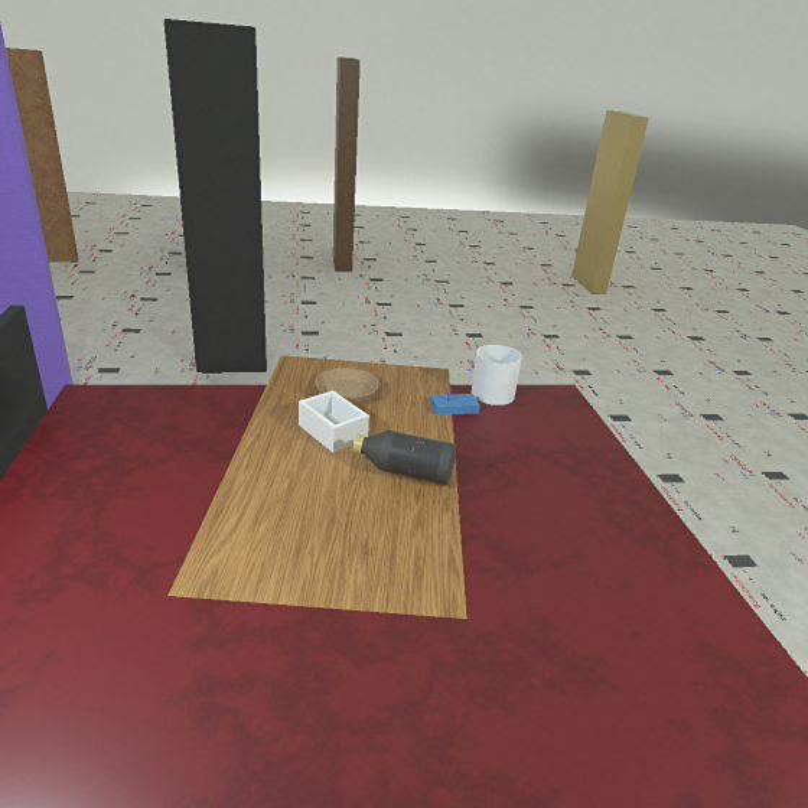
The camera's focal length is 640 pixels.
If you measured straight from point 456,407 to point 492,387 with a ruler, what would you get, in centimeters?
8.5 centimeters
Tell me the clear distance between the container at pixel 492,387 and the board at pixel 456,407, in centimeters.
1.5 centimeters
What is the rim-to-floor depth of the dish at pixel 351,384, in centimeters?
2.0 centimeters
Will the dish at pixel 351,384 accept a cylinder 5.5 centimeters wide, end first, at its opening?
yes
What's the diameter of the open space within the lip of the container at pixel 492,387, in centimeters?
7.9 centimeters
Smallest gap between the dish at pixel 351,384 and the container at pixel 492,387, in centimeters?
18.1 centimeters
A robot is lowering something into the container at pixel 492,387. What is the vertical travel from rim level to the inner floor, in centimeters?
8.0 centimeters
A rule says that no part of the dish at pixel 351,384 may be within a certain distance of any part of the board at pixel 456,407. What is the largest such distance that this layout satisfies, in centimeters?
9.7 centimeters
